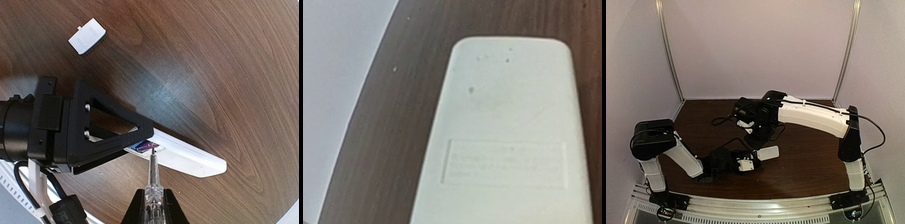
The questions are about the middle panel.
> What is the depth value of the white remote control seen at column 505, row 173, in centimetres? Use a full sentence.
From the viewpoint of this photo, the white remote control seen at column 505, row 173 is 11.0 centimetres away.
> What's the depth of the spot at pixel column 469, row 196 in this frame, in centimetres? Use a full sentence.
Relative to the camera, the spot at pixel column 469, row 196 sits at a depth of 10.6 centimetres.
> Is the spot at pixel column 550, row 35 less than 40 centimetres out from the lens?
yes
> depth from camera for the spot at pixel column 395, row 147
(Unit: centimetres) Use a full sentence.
From the lens, the spot at pixel column 395, row 147 is about 36.9 centimetres away.
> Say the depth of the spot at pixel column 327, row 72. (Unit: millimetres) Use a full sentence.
The spot at pixel column 327, row 72 lies at roughly 645 millimetres from the camera.
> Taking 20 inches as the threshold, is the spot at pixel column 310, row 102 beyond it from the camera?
yes
